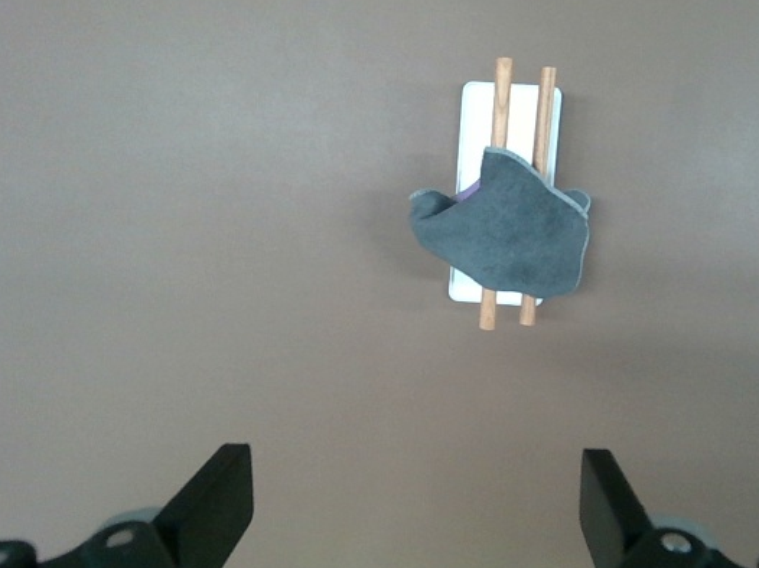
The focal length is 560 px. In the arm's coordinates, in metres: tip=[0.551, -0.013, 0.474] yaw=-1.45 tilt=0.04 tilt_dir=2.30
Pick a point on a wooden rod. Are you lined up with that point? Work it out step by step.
Wooden rod: pixel (546, 82)
Spot straight below the gripper: (457, 279)
Offset right in the picture ~ 0.088 m
Offset up in the picture ~ 0.192 m
Picture right, in the arm's axes = (cos(yaw), sin(yaw)) = (cos(-1.45), sin(-1.45)) = (0.121, -0.993)
Picture up, in the arm's axes = (-sin(yaw), cos(yaw)) = (0.993, 0.121)
Move = offset right * picture right + offset up * picture up = 0.088 * (0.121, -0.993) + 0.192 * (0.993, 0.121) = (0.201, -0.064) m
New position = tip + move = (0.551, -0.013) + (0.201, -0.064) = (0.752, -0.077) m
Length of the move = sqrt(0.201**2 + (-0.064)**2) = 0.211 m
Lined up (within 0.02 m)? 0.211 >= 0.02, so no
